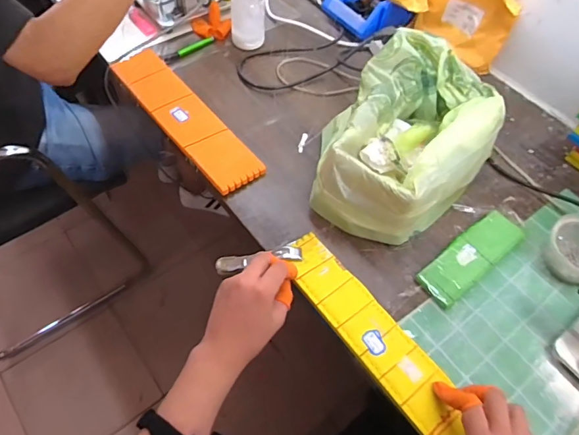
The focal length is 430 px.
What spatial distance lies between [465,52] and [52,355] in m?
1.211

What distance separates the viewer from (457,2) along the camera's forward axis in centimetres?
77.5

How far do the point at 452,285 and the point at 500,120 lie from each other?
0.252m

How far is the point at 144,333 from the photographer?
117.8 centimetres

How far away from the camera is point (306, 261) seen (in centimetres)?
56.4

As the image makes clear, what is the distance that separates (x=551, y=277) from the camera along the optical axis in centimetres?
59.6

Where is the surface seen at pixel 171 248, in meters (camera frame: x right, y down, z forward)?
(-0.358, 0.093, 1.304)

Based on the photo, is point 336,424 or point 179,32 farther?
point 336,424

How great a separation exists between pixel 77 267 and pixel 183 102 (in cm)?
85.1

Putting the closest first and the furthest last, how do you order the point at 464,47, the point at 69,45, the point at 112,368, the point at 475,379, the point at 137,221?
the point at 475,379 < the point at 69,45 < the point at 464,47 < the point at 112,368 < the point at 137,221

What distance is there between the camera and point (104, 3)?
0.604 metres

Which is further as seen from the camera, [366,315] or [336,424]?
[336,424]

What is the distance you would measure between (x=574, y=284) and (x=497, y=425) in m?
0.251

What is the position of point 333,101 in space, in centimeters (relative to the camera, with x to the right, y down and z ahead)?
(7.8, -20.8, 76.8)

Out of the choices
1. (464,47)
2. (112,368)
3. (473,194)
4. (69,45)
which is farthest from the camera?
(112,368)

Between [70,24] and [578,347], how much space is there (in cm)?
78.3

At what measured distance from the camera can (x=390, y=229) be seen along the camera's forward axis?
569 millimetres

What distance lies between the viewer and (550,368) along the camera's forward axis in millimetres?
530

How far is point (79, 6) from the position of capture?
0.594 metres

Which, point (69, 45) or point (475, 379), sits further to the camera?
point (69, 45)

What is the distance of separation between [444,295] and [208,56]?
595mm

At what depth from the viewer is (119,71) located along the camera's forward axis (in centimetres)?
74.2

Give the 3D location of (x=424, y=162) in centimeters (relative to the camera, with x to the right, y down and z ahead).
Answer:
(17.3, -7.0, 55.1)
